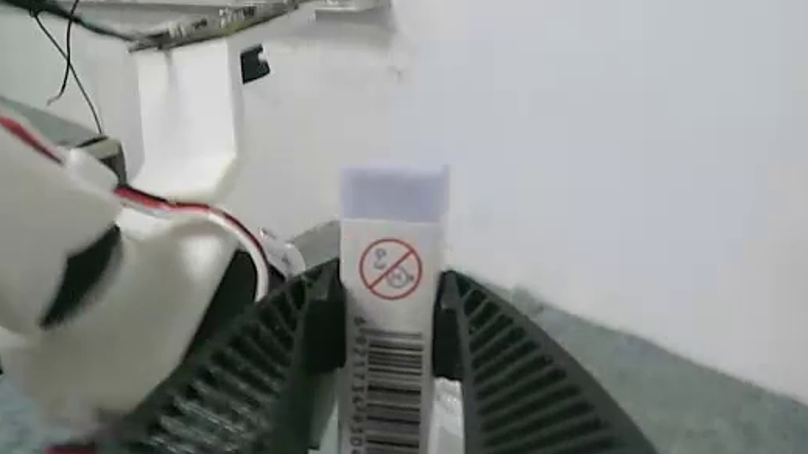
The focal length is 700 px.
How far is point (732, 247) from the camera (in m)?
0.451
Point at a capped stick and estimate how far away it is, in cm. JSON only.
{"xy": [389, 364], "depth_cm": 12.2}
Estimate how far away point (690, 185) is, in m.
0.458
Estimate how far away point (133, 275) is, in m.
0.141
